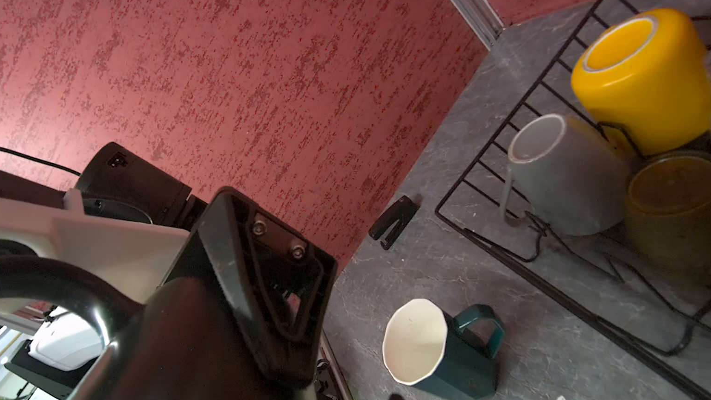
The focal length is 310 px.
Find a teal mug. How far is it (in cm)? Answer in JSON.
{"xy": [425, 334], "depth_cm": 36.1}
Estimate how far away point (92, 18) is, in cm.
52.2
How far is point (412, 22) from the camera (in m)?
0.665
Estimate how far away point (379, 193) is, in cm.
76.6
